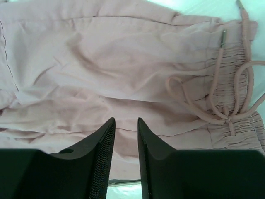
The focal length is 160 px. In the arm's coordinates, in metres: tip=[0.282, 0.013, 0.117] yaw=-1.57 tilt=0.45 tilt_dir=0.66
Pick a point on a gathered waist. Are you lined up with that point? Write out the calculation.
Gathered waist: pixel (231, 70)
Spot straight below the gripper: (142, 89)
Error right in the picture ≈ 0.097 m
Error up in the picture ≈ 0.030 m
Picture right, in the arm's axes = (cos(yaw), sin(yaw)) = (cos(-1.57), sin(-1.57)) = (0.001, -1.000)
Picture up, in the arm's axes = (-sin(yaw), cos(yaw)) = (1.000, 0.001)
Move = error right * picture right + error up * picture up = 0.097 * (0.001, -1.000) + 0.030 * (1.000, 0.001) = (0.030, -0.097) m
Target = tip + move = (0.282, 0.013) + (0.030, -0.097) = (0.312, -0.084) m
Length of the move = sqrt(0.030^2 + (-0.097)^2) = 0.102 m
Lined up (within 0.02 m)? 0.102 >= 0.02, so no
